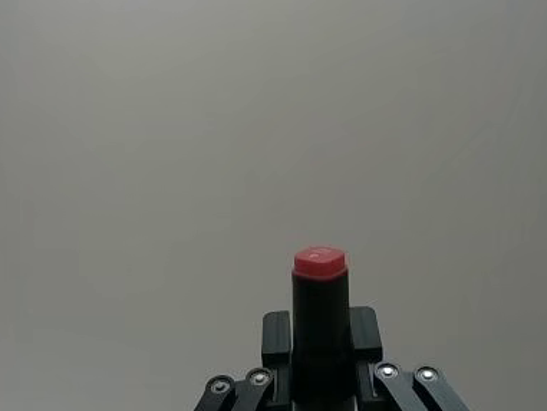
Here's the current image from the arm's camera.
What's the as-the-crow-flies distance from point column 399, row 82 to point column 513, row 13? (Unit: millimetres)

roughly 86 mm

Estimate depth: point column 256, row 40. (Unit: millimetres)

roughly 443 mm

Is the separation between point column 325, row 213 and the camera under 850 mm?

yes

